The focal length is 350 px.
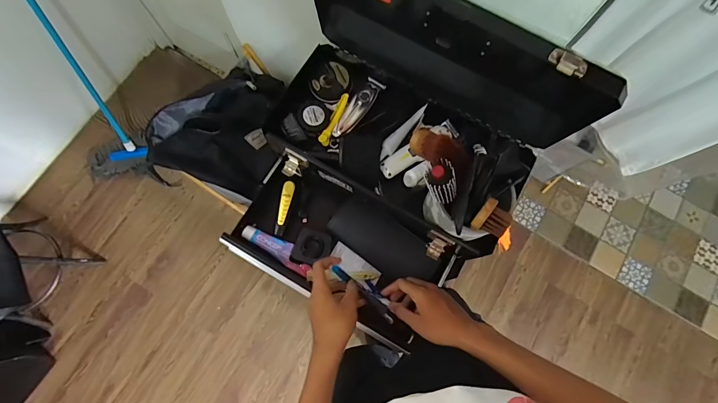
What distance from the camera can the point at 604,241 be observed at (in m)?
1.50

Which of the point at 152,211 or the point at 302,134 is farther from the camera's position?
the point at 152,211

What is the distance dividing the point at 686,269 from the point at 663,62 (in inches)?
48.00

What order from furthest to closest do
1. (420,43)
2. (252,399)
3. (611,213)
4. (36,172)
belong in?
1. (36,172)
2. (611,213)
3. (252,399)
4. (420,43)

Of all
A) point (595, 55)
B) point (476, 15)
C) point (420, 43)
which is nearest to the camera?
point (476, 15)

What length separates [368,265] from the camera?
691mm

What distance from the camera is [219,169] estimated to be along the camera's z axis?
1.01 metres

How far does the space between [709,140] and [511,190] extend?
62.2 centimetres

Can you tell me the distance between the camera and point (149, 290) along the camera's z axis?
150.5cm

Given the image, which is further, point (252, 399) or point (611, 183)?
point (611, 183)

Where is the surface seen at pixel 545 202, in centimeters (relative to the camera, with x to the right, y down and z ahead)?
(83.3, 0.4, 154.3)

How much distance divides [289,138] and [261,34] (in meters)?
0.53

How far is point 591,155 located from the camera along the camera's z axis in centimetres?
117.5

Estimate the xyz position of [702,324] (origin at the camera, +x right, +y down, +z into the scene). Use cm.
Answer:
(144.8, 51.8, 145.5)

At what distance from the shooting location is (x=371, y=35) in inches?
25.45

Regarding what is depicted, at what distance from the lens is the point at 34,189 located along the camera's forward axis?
5.113 feet

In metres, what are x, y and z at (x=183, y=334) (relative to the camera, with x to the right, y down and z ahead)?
(-0.744, 0.564, 1.464)

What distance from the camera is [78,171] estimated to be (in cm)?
166.6

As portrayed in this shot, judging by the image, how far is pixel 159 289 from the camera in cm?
151.1

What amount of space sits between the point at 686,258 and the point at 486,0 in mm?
1711

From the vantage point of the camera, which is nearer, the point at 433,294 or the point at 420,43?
the point at 433,294

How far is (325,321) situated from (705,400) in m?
1.83

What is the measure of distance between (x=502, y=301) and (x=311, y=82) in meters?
1.22
